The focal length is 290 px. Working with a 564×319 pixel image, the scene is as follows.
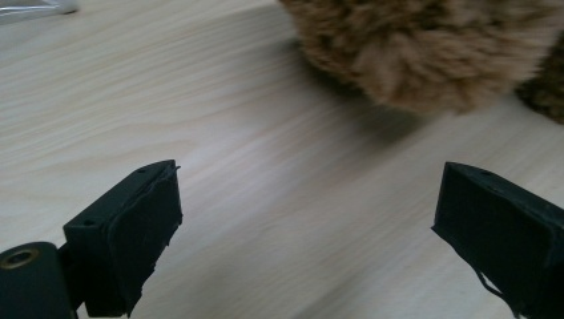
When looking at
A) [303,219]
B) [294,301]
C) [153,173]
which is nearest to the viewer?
[153,173]

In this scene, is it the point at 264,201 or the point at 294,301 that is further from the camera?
the point at 264,201

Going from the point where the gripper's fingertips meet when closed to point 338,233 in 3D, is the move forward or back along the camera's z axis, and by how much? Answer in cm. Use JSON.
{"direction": "forward", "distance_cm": 2.2}

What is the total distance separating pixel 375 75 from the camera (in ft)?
0.458

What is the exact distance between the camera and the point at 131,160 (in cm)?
14.5

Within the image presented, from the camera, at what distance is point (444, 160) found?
16.4 centimetres

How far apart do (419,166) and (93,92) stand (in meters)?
0.189

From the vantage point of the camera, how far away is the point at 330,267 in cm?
12.5

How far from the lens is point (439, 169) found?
0.160 metres

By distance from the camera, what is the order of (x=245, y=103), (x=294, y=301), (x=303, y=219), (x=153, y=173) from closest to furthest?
(x=153, y=173) → (x=294, y=301) → (x=303, y=219) → (x=245, y=103)

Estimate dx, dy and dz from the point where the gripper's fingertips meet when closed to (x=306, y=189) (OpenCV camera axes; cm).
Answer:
(0.2, 0.9, 3.4)

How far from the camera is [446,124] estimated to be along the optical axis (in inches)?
6.99

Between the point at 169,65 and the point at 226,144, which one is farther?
the point at 169,65

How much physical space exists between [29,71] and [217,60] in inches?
4.27

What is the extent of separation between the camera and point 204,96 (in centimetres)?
17.2

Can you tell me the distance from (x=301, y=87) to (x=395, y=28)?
0.224 ft

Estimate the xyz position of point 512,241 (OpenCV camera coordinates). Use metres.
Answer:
(0.055, 0.020, 0.067)

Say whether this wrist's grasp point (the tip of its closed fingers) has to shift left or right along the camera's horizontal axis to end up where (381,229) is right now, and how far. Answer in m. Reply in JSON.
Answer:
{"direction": "right", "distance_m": 0.037}

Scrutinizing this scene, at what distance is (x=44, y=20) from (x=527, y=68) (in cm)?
27.9

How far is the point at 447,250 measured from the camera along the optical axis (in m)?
0.135

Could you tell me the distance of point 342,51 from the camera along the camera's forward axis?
15.1 centimetres

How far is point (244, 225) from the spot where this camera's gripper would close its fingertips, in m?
0.042

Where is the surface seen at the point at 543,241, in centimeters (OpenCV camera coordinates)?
(5.6, 1.8, 6.1)

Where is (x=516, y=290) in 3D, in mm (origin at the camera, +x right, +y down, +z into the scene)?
(55, 31, 66)

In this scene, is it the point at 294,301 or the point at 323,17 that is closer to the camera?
the point at 294,301
